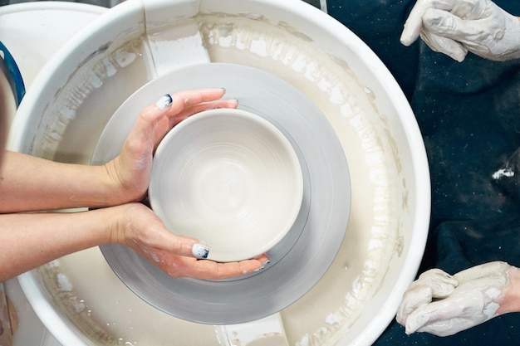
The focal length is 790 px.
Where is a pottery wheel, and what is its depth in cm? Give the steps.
Location: (299, 240)
Edge pixels: (232, 322), (262, 70)
Apparent span = sqrt((262 - 232)^2 + (322 - 70)^2) = 254 px
Actual span: about 30.5 cm
Depth = focal length * actual span / apparent span = 790 * 30.5 / 254 = 94.9 cm
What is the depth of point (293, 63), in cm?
101.5
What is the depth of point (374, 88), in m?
0.972
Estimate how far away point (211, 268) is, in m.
0.880
